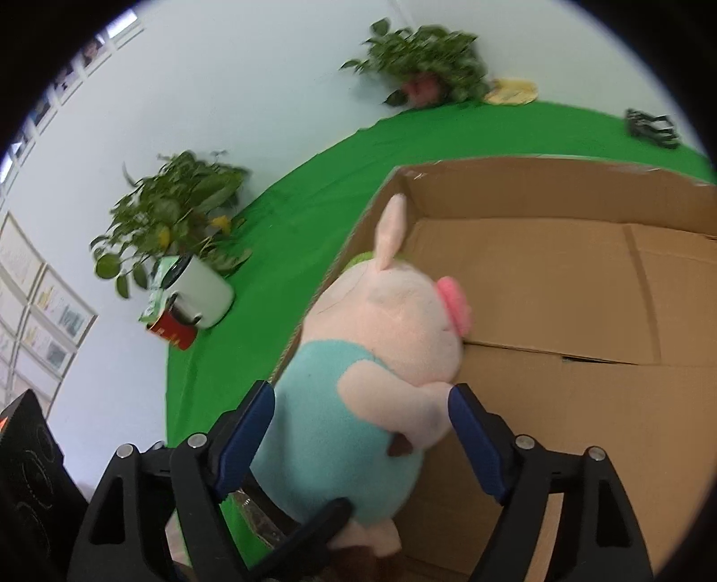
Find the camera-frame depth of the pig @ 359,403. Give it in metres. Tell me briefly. The pig @ 359,403 lies at roughly 0.112 m from the camera.
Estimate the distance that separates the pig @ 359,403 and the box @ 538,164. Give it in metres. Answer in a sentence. The vector from the pig @ 359,403 to the box @ 538,164 has a length of 0.261 m.
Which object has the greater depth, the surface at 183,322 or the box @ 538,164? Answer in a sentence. Of the surface at 183,322 and the box @ 538,164, the more distant from the viewpoint is the surface at 183,322.
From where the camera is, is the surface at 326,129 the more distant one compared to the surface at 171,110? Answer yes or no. yes
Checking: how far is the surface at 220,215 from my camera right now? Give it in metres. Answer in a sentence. Looking through the camera, the surface at 220,215 is about 0.653 m away.
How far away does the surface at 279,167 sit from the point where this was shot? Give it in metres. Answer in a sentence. From the viewpoint of this photo, the surface at 279,167 is 0.793 m away.
